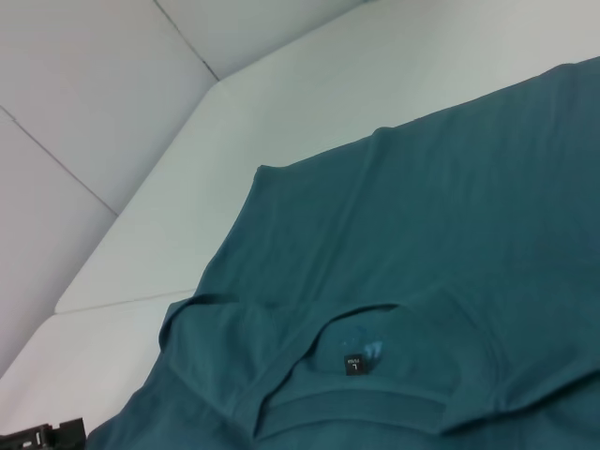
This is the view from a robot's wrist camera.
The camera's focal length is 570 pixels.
camera depth of pixel <584, 332> = 31.2 cm
which farther pixel <314, 257> or pixel <391, 29> = pixel <391, 29>
pixel <472, 262> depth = 39.9 cm
Distance (pixel <306, 220>, pixel <548, 184>) = 24.4 cm
